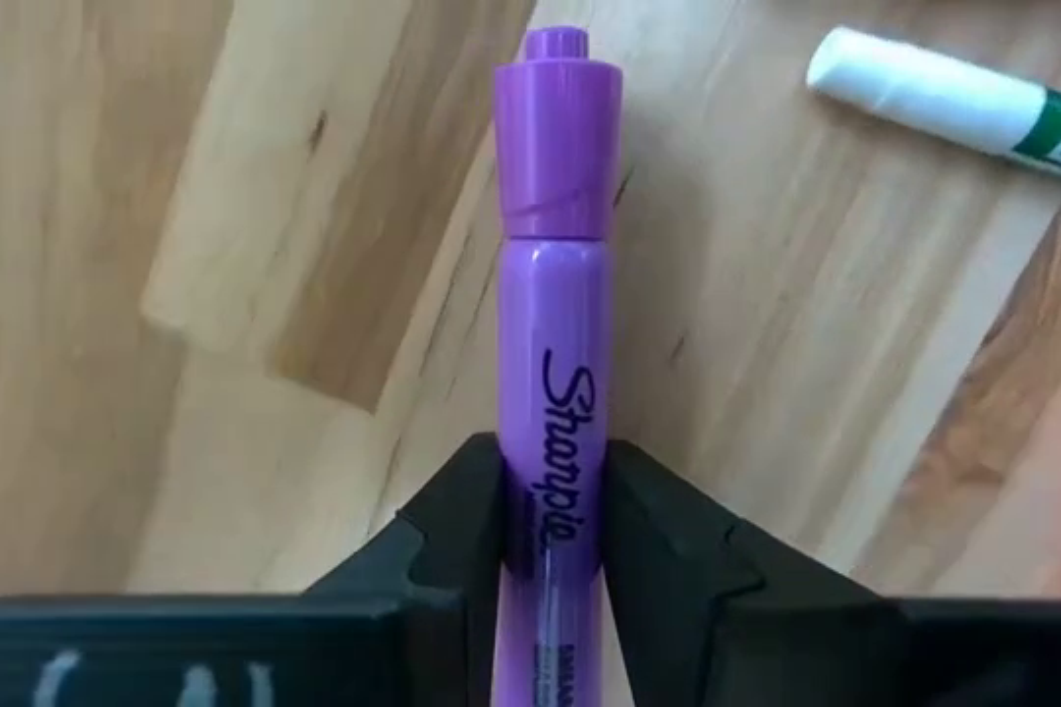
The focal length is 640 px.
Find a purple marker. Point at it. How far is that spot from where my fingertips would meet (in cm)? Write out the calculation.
Where the fingertips would meet: at (558, 470), depth ≈ 11.0 cm
Purple marker: at (553, 336), depth ≈ 8.4 cm
Forward = object depth - fingertip depth = 8.4 - 11.0 = -2.6 cm
Right of the fingertips ≈ -0.3 cm
Down from the fingertips ≈ -2.2 cm
Distance = √(forward² + right² + down²) = √((-2.6)² + (-0.3)² + (-2.2)²) = 3.4 cm
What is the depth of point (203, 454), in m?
0.104
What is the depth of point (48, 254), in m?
0.100
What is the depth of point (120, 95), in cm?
9.5
